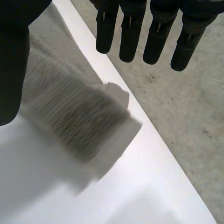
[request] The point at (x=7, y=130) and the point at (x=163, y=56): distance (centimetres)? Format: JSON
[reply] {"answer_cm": 46}
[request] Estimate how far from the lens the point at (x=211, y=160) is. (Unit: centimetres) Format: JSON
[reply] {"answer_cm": 50}
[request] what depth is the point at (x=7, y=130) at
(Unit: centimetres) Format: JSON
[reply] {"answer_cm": 19}
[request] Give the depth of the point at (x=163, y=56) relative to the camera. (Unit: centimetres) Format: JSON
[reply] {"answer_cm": 53}
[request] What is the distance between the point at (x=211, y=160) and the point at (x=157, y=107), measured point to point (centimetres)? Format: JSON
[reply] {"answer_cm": 20}
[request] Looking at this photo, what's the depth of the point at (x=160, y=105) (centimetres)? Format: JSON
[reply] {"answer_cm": 55}
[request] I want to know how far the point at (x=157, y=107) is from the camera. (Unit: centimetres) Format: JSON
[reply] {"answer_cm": 55}
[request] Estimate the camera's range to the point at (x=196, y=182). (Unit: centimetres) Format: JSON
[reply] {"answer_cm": 53}
